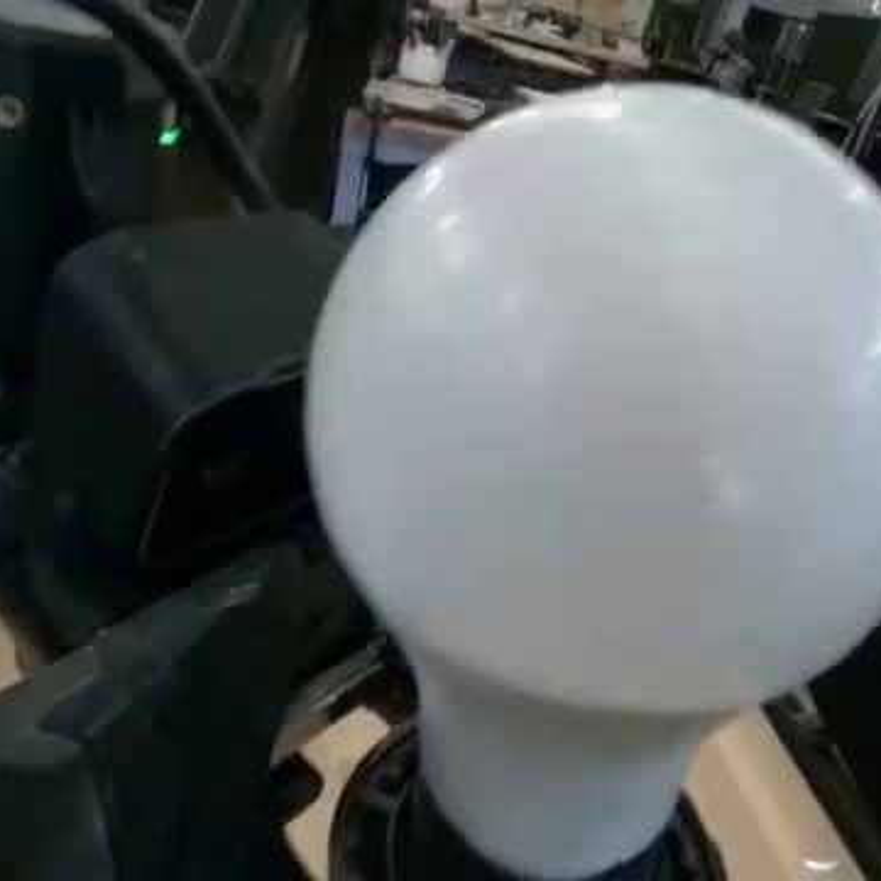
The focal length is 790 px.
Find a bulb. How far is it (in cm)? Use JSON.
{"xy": [637, 378], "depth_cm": 5.8}
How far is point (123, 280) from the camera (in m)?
0.104
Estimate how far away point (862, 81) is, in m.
3.465
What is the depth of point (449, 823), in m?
0.096
